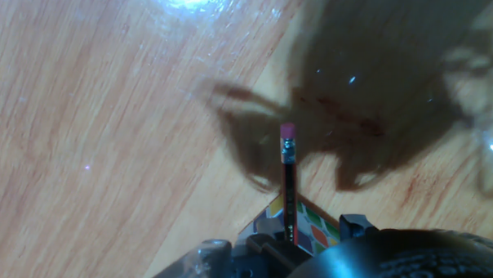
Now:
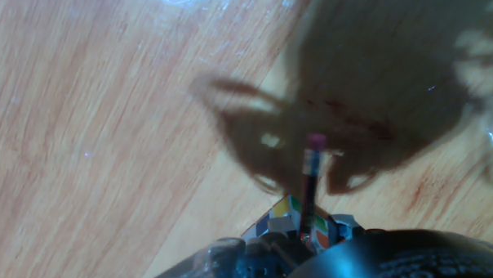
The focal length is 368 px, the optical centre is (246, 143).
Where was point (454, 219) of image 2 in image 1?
[447, 216]
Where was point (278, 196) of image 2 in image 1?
[274, 194]
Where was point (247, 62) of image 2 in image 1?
[243, 61]
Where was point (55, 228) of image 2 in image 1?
[58, 227]
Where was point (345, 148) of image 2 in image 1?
[339, 145]
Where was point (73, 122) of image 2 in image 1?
[77, 120]
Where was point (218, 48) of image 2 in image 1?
[215, 48]
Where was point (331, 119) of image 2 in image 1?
[324, 116]
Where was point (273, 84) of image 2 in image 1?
[267, 82]
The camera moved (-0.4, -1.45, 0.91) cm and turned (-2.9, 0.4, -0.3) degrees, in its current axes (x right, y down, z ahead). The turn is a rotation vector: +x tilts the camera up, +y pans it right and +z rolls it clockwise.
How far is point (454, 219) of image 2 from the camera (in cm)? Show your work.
Match in image 1: (447, 216)
Lens distortion: small
Corrected for the turn = (447, 216) rotated by (2.9, -0.4, 0.3) degrees = (442, 198)
Disparity in y = 198 - 219 = -21 px
Pixels from centre = 198 - 143 = 55 px
Depth = (focal length * move down - pixels from centre * move ahead) / disparity = (368 * (-1.45) - 55 * 0.91) / (-21) = (-533.6 - 50.05) / (-21) = -583.65 / (-21) = 27.8 cm
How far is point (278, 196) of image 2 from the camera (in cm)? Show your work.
Match in image 1: (274, 194)
Lens distortion: small
Corrected for the turn = (274, 194) rotated by (2.9, -0.4, 0.3) degrees = (271, 175)
Disparity in y = 175 - 196 = -21 px
Pixels from centre = 175 - 143 = 32 px
Depth = (focal length * move down - pixels from centre * move ahead) / disparity = (368 * (-1.45) - 32 * 0.91) / (-21) = (-533.6 - 29.12) / (-21) = -562.72 / (-21) = 26.8 cm
